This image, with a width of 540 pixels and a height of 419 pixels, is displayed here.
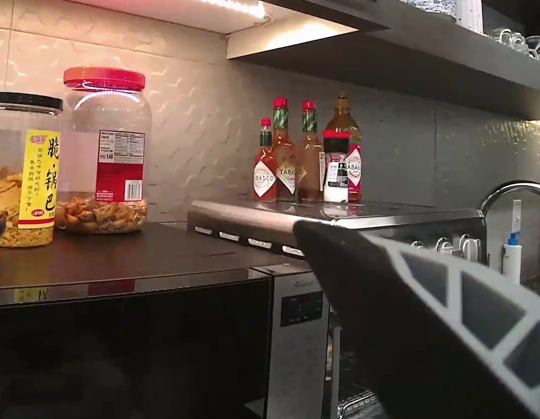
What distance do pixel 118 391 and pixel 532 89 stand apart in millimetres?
1233

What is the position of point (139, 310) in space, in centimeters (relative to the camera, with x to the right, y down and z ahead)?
(-10.0, 8.4, 39.5)

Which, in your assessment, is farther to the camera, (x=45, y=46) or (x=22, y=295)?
(x=45, y=46)

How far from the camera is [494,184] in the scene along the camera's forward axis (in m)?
1.819

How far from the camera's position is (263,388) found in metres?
0.505

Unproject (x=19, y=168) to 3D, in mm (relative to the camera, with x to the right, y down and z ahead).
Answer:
(-267, -36, 491)

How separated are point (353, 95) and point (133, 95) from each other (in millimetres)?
699

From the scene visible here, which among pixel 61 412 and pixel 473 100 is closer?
pixel 61 412

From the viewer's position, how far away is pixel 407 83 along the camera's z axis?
1181 mm

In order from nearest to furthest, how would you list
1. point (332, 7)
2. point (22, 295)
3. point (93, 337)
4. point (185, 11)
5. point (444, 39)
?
point (22, 295) < point (93, 337) < point (332, 7) < point (185, 11) < point (444, 39)

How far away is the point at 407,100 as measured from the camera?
4.543 feet

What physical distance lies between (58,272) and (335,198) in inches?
20.71

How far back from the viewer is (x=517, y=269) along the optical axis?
5.839 ft

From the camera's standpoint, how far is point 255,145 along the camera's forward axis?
39.59 inches

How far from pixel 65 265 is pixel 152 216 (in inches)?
16.26

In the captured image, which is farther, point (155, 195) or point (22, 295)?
point (155, 195)

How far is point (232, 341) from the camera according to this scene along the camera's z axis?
1.543 feet

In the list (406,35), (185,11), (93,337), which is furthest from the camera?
(406,35)

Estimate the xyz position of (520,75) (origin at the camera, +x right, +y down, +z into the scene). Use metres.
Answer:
(0.586, -0.293, 1.155)

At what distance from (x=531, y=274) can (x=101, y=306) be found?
194.7cm

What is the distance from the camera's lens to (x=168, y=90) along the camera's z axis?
84.5cm

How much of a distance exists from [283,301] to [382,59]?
1.885 ft

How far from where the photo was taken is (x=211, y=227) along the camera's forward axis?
2.551 ft
